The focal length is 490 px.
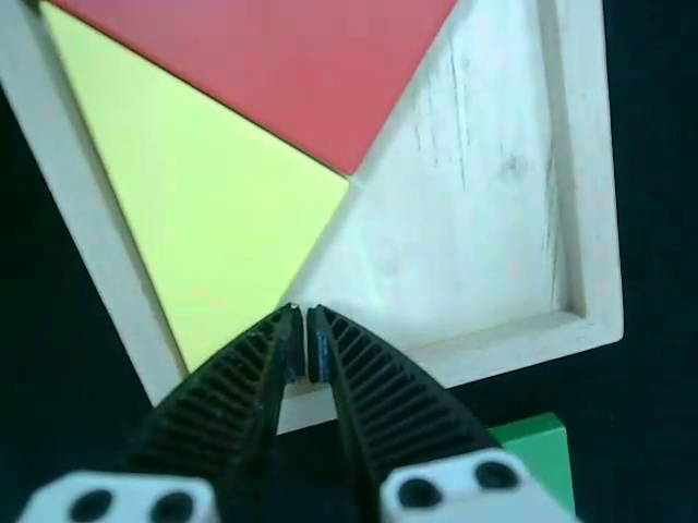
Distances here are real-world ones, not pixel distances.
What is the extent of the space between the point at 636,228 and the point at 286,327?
9.5 centimetres

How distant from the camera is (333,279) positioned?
124 millimetres

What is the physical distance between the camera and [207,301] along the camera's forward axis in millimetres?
119

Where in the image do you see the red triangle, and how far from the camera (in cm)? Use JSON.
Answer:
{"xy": [295, 67], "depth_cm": 10.1}

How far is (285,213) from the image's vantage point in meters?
0.114

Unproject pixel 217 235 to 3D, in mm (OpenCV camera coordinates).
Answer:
(-29, -4, 115)

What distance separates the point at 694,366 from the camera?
0.149 metres

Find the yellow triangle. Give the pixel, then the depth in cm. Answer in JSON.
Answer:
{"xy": [218, 229], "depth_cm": 11.5}

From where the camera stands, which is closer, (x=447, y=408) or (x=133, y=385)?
(x=447, y=408)

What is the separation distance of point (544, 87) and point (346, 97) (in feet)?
0.155

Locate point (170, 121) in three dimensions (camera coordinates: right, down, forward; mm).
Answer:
(-37, -28, 105)

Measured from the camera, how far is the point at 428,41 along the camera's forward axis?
0.103 m

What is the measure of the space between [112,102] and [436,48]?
0.231 feet

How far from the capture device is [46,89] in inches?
3.99

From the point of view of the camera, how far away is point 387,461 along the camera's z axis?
3.23 inches

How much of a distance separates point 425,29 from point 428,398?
7.4cm

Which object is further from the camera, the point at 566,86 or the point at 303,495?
the point at 303,495

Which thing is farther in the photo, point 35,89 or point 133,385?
point 133,385

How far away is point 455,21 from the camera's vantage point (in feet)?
0.356

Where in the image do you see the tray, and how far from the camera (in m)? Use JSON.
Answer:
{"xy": [588, 163], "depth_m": 0.116}
